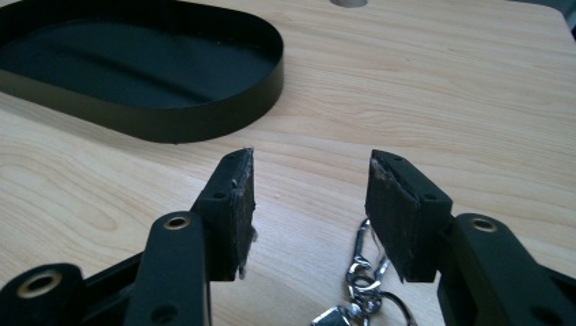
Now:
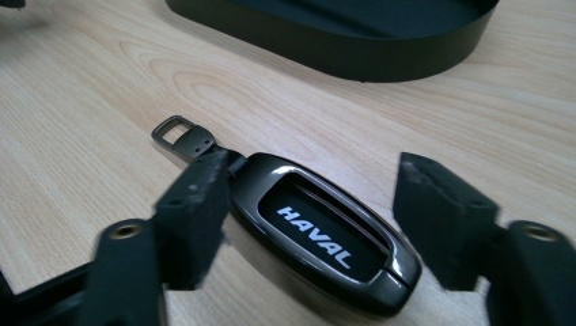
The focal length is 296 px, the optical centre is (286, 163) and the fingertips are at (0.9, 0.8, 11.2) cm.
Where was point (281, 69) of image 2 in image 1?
[100, 140]
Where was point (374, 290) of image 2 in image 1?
out of view
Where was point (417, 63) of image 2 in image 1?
[221, 121]
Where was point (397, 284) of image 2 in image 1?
out of view
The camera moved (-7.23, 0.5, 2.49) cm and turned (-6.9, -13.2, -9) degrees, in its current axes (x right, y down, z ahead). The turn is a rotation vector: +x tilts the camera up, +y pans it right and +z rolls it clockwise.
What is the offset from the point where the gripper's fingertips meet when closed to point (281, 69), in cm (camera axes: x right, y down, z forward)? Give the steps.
Same point in image 1: (100, 140)
Lens distortion: small
With the camera's turn undone = (100, 140) rotated by (6.9, 13.2, 9) degrees = (189, 86)
Shift in x = 189 − 281 = -92 px
Pixels from centre = 189 − 286 = -97 px
Depth = (focal length × move right − pixels from centre × move ahead) ÷ shift = (296 × (-7.23) − (-97) × 2.49) ÷ (-92) = (-2140.08 − (-241.53)) ÷ (-92) = -1898.55 ÷ (-92) = 20.6 cm
Right of the camera = (x − centre x) × depth ÷ focal length = (281 − 286) × 20.6 ÷ 296 = -0.3 cm
Down from the camera = (y − centre y) × depth ÷ focal length = (69 − 163) × 20.6 ÷ 296 = -6.5 cm
Offset = (right, down, depth) − fingertips = (-0.3, -6.5, 20.6) − (0.9, 0.8, 11.2) = (-1.2, -7.3, 9.4) cm
Between the fingers? no
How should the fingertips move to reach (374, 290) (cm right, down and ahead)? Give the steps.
Same point in image 1: out of view, so can't triangulate
Depth by eye ≈ 10.2 cm
Right of the camera = (x − centre x) × depth ÷ focal length = (374 − 286) × 10.2 ÷ 296 = 3.0 cm
Down from the camera = (y − centre y) × depth ÷ focal length = (290 − 163) × 10.2 ÷ 296 = 4.4 cm
Offset = (right, down, depth) − fingertips = (3.0, 4.4, 10.2) − (0.9, 0.8, 11.2) = (2.1, 3.6, -1.0) cm
Between the fingers? no
